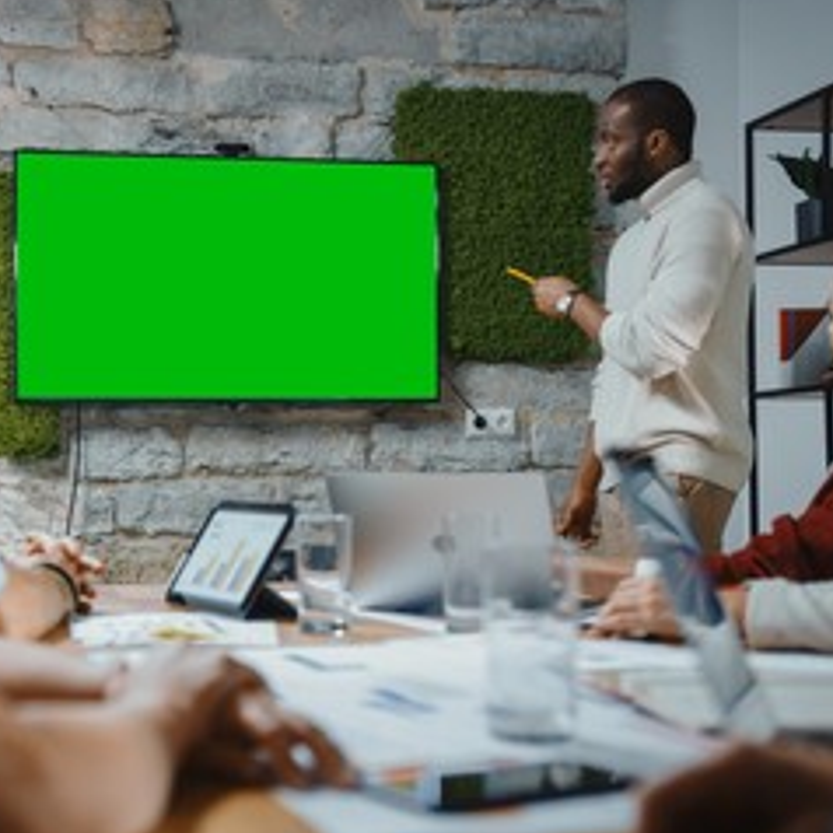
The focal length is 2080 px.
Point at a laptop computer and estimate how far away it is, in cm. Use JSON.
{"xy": [722, 645], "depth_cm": 174.8}
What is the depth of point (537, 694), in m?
1.693
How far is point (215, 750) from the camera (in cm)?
158.5
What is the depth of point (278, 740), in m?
1.581
